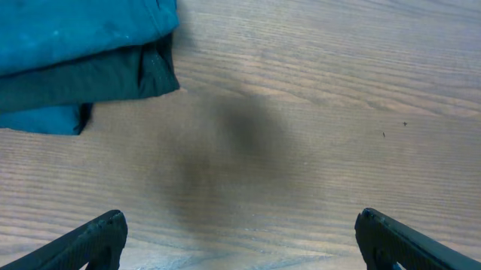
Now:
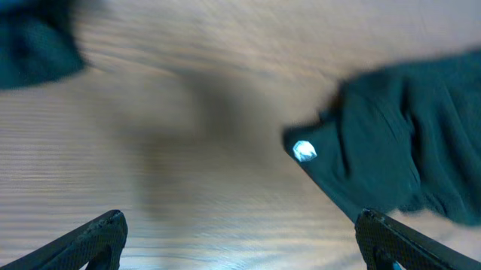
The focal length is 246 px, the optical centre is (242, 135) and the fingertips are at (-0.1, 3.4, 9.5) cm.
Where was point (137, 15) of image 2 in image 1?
[216, 49]
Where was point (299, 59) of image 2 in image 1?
[348, 90]
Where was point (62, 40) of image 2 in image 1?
[166, 67]
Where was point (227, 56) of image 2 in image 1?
[286, 84]
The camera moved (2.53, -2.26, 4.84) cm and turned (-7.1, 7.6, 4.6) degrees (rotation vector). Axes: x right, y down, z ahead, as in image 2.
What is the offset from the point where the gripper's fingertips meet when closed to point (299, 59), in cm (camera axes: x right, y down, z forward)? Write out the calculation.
In image 1: (348, 90)
Lens distortion: small
With the camera's turn undone = (348, 90) rotated by (7.1, -7.6, -4.6) degrees = (309, 53)
Disparity in x = 309 - 299 = 10 px
Pixels from centre = 309 - 242 = 67 px
Depth = (focal length * move right - pixels from centre * move ahead) / disparity = (246 * 2.53 - 67 * 4.84) / 10 = (622.38 - 324.28) / 10 = 298.1 / 10 = 29.8 cm
Right of the camera ≈ 6.9 cm
Down from the camera ≈ -9.4 cm
From the fingertips = (right, down, depth) - fingertips = (6.9, -9.4, 29.8) - (-0.1, 3.4, 9.5) = (7.0, -12.8, 20.3) cm
Would closing now pinch that exact spot? no
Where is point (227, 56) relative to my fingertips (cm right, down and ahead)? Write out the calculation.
In image 1: (286, 84)
Lens distortion: small
With the camera's turn undone = (286, 84) rotated by (7.1, -7.6, -4.6) degrees = (248, 50)
Disparity in x = 248 - 227 = 21 px
Pixels from centre = 248 - 242 = 6 px
Depth = (focal length * move right - pixels from centre * move ahead) / disparity = (246 * 2.53 - 6 * 4.84) / 21 = (622.38 - 29.04) / 21 = 593.34 / 21 = 28.3 cm
Right of the camera = (x - centre x) * depth / focal length = (227 - 242) * 28.3 / 246 = -1.7 cm
Down from the camera = (y - centre y) * depth / focal length = (56 - 135) * 28.3 / 246 = -9.1 cm
From the fingertips = (right, down, depth) - fingertips = (-1.7, -9.1, 28.3) - (-0.1, 3.4, 9.5) = (-1.6, -12.5, 18.8) cm
Would closing now pinch that exact spot? no
